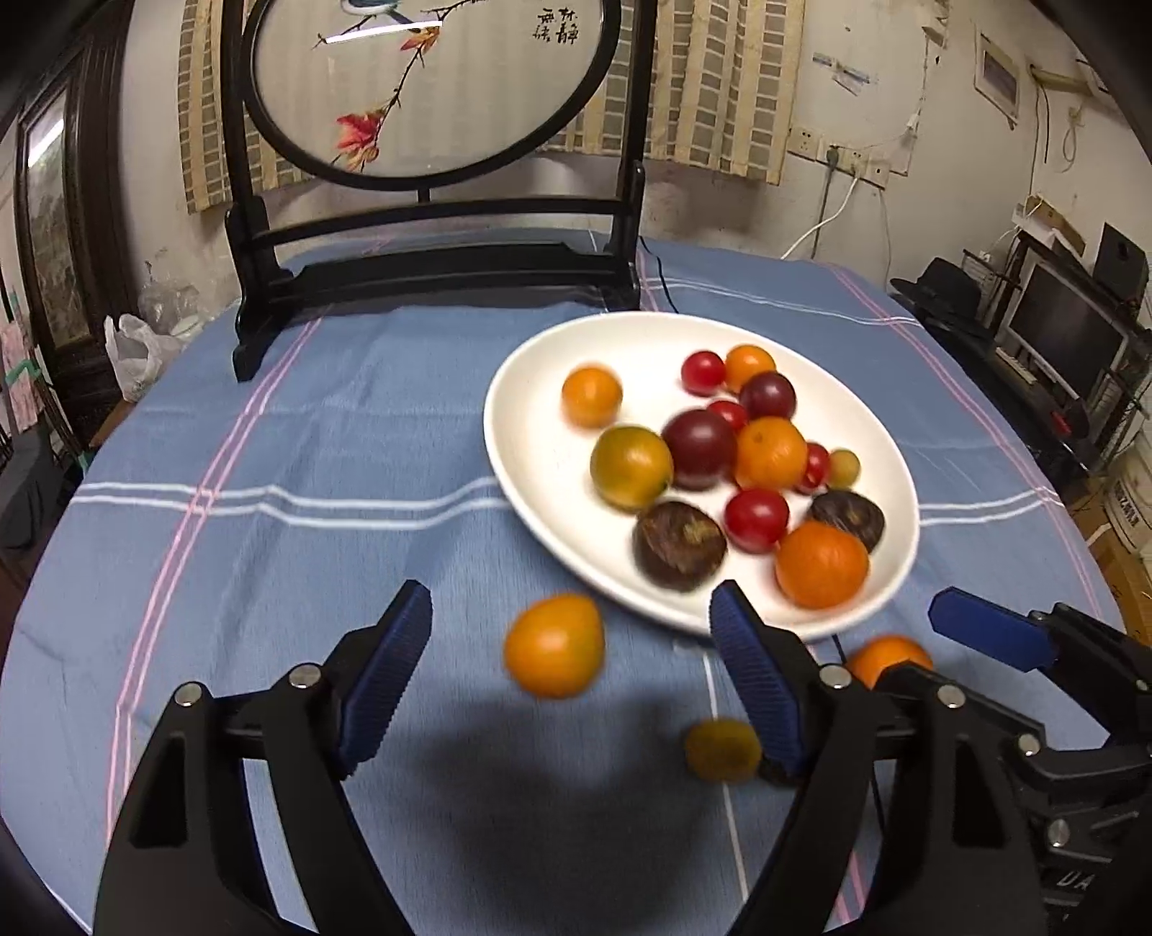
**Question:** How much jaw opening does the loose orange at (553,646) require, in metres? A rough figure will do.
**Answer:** Approximately 0.04 metres.

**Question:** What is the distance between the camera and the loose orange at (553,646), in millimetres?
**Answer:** Approximately 143 millimetres.

